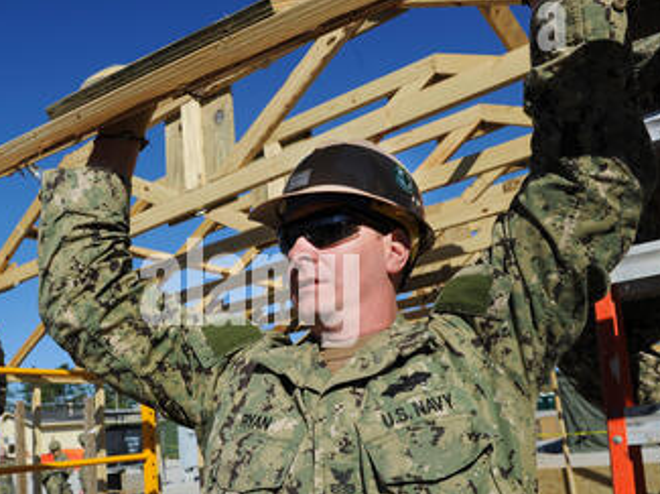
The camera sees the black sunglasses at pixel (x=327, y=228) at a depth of 110.8 cm.
